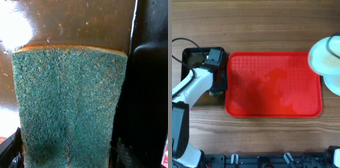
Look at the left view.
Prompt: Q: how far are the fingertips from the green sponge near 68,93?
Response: Looks like 3.3 cm.

